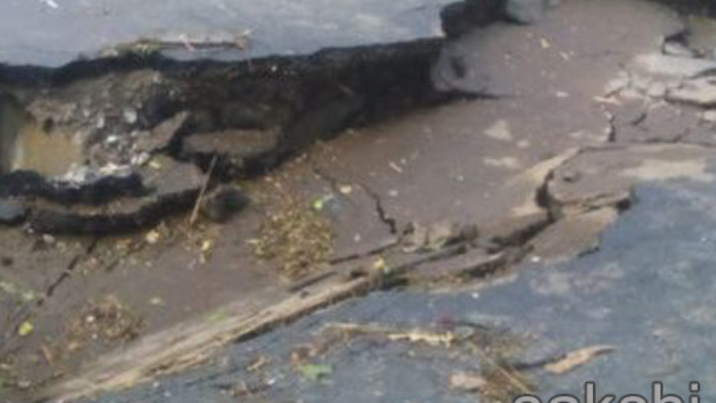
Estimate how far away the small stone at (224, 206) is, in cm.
340.4
